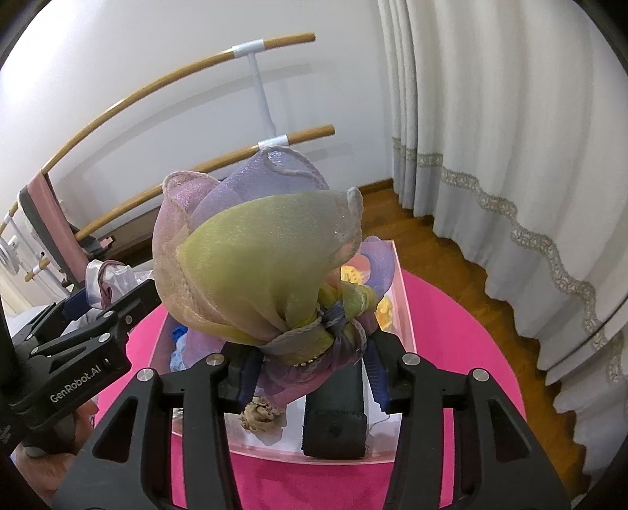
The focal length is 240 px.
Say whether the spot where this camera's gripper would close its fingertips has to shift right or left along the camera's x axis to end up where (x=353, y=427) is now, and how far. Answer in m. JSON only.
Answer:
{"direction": "right", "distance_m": 0.035}

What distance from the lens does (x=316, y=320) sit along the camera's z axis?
87mm

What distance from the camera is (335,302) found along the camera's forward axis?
0.301 feet

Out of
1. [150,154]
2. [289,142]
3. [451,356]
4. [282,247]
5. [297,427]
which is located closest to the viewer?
[282,247]

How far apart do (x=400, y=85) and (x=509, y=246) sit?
0.947m

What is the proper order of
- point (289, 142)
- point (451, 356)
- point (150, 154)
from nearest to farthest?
1. point (451, 356)
2. point (289, 142)
3. point (150, 154)

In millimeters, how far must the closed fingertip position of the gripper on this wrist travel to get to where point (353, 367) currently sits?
114

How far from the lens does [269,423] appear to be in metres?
0.193

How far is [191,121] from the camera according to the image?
109.7cm

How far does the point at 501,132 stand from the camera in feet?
1.969

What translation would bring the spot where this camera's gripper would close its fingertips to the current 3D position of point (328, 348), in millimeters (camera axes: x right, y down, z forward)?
(6, 1, -38)

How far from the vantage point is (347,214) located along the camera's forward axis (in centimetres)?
8.2

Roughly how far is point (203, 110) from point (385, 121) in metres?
1.176

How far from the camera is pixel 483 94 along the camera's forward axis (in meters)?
0.608

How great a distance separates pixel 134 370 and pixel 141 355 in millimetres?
29

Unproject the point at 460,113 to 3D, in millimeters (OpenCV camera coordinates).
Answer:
(636, -599, 761)

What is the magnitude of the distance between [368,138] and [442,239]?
0.839 m

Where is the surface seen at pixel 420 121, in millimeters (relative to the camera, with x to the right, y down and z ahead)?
(544, -660, 993)

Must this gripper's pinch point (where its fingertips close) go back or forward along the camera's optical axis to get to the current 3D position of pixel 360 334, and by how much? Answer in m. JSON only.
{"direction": "back", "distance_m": 0.037}

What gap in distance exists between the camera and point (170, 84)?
2.971 ft

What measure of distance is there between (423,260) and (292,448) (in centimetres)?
126.3

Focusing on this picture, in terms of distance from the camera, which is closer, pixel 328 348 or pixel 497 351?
pixel 328 348

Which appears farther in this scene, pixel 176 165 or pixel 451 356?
pixel 176 165

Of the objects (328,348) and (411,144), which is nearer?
(328,348)

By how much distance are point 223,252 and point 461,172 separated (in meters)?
1.198

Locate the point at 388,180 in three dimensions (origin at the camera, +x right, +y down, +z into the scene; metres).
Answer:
(0.605, -0.575, 1.778)

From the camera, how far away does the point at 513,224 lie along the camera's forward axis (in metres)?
0.706
